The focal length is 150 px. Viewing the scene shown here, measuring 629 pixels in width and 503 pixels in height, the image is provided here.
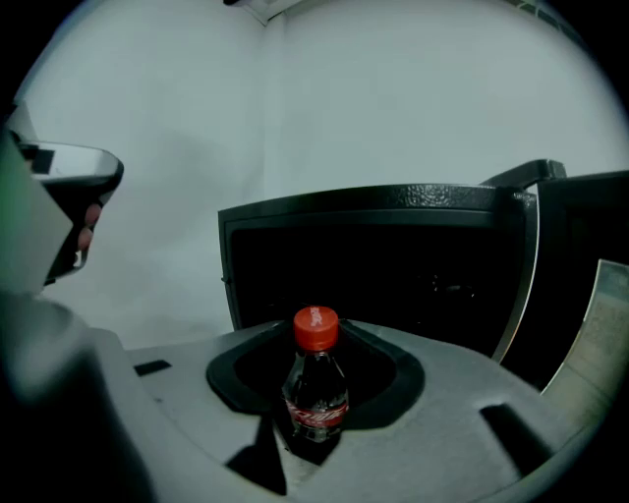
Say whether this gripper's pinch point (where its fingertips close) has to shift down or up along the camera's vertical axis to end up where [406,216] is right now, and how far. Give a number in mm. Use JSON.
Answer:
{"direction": "up", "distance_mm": 80}

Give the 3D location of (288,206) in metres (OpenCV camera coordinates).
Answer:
(-0.030, -0.046, 0.157)

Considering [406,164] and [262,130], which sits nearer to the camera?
[406,164]

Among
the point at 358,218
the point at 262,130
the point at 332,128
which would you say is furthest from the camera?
the point at 262,130

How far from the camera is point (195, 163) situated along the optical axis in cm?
39.7

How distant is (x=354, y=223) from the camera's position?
0.431 ft

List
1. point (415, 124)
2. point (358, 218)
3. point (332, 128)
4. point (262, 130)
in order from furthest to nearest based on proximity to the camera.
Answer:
point (262, 130), point (332, 128), point (415, 124), point (358, 218)

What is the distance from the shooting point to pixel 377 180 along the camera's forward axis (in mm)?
408

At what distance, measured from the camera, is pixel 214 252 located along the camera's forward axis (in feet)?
1.646

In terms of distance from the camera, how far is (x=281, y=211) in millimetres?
162

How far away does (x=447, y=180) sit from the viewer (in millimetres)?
321

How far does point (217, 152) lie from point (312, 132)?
37.8 centimetres

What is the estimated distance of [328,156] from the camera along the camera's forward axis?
45.7cm

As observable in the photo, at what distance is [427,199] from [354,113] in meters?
0.520

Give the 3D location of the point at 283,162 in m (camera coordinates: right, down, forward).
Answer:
(-0.125, -0.338, 0.526)

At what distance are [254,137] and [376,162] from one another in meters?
0.545

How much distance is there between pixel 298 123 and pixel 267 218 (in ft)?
1.821

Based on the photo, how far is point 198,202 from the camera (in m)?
0.432

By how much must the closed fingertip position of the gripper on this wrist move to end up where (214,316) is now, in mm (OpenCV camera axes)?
(-393, 216, 386)

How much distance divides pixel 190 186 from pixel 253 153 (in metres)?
0.301

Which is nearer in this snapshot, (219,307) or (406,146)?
(406,146)

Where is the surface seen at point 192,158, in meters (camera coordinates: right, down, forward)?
(-0.433, -0.318, 0.383)

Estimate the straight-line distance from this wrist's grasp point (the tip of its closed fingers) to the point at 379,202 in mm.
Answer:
112

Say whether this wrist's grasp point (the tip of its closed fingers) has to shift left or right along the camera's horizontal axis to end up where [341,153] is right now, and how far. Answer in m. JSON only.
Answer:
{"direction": "right", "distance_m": 0.093}

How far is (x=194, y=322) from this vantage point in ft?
1.371

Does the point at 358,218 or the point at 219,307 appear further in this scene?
the point at 219,307

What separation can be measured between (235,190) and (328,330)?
66.2 centimetres
